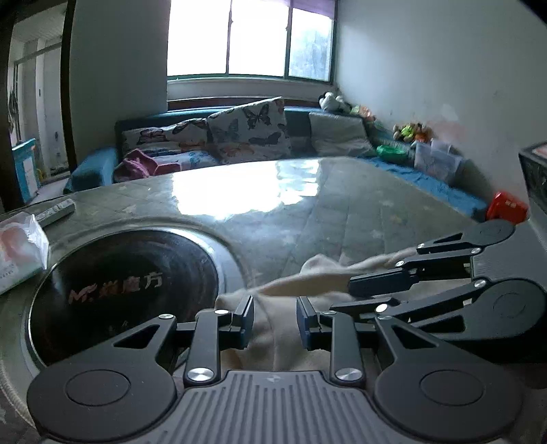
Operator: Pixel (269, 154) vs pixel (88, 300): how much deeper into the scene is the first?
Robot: 1.62 m
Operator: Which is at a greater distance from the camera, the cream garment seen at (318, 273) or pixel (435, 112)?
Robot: pixel (435, 112)
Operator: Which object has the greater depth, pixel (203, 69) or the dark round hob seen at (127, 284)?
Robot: pixel (203, 69)
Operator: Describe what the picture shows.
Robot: A black gripper is at a cream cloth on a shiny grey table with a dark round insert, with a cushioned seat, a window and some plants in the background.
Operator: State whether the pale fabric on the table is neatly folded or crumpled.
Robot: Crumpled
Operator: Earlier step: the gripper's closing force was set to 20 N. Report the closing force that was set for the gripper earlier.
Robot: The gripper's closing force was set to 20 N.
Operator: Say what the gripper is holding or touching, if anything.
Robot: The gripper's fingers are touching a cream cloth.
